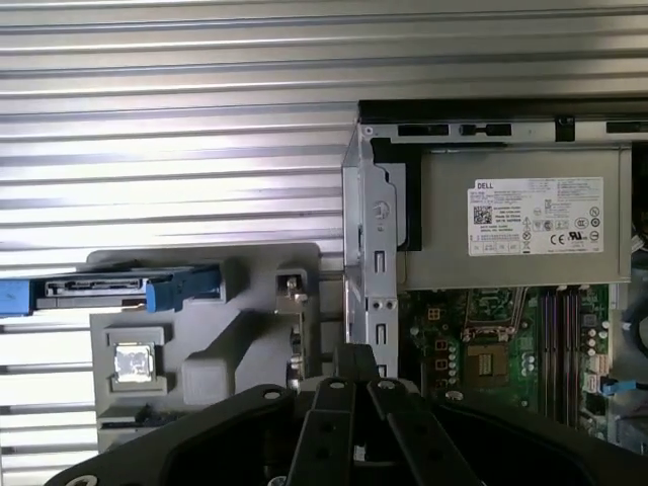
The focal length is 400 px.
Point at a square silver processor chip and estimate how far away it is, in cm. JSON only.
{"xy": [134, 356], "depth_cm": 36.2}
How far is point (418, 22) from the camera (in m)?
0.367
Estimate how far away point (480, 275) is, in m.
0.225
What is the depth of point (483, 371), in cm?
37.3
